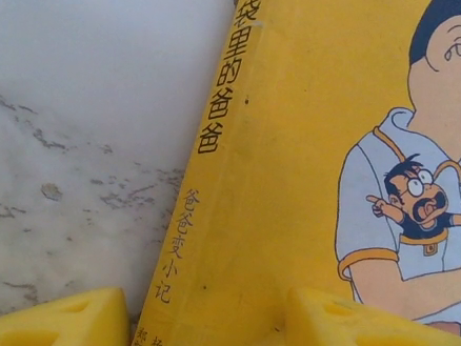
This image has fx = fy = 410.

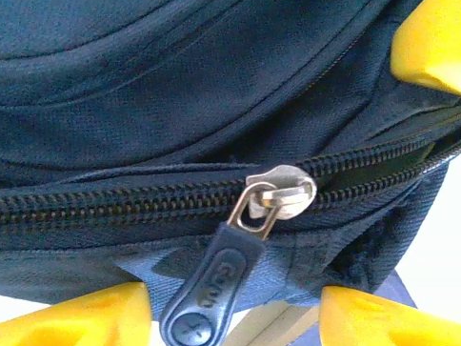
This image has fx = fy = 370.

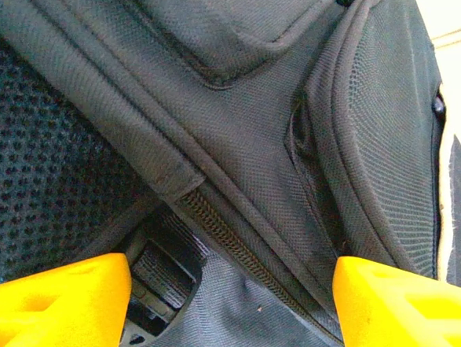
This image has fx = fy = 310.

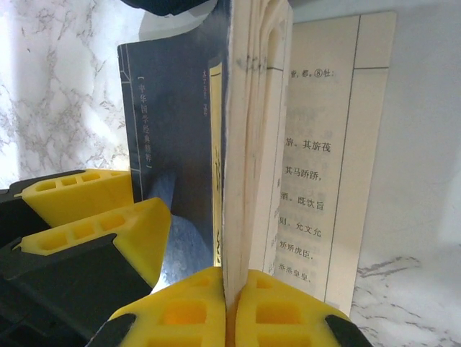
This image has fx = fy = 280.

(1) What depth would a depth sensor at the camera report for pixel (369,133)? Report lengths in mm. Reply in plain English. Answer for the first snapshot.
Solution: Roughly 104mm.
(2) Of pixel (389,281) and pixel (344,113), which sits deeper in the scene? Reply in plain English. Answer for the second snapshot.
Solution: The farther one is pixel (389,281).
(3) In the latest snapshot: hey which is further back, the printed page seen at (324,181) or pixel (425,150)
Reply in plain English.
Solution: The printed page seen at (324,181) is farther.
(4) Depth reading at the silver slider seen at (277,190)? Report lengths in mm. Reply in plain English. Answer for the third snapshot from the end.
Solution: It's 75mm away.
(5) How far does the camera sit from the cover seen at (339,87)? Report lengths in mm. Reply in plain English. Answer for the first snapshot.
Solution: 99mm from the camera.
